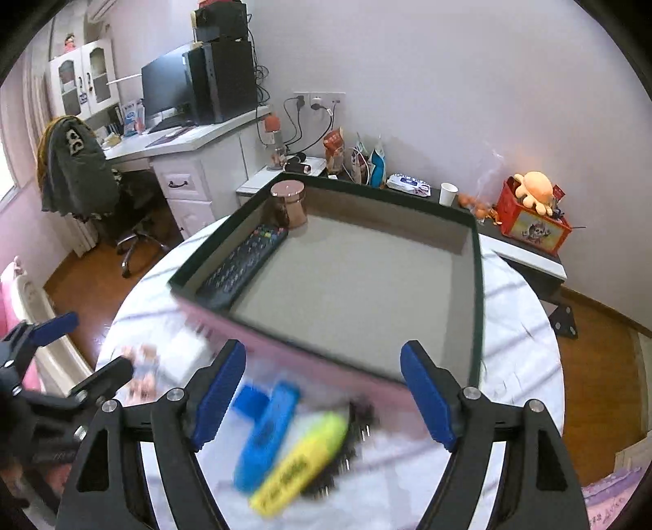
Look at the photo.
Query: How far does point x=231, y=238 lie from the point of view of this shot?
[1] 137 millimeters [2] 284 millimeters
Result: [2]
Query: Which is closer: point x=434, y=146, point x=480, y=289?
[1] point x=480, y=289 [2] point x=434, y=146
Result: [1]
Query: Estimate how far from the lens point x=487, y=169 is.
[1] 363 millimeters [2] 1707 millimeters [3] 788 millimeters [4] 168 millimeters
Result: [3]
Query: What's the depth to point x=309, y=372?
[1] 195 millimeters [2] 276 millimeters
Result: [1]
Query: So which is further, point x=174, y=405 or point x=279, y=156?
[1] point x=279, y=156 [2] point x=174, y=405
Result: [1]
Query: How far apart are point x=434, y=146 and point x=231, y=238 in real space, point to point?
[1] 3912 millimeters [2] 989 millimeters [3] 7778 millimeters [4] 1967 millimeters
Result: [2]
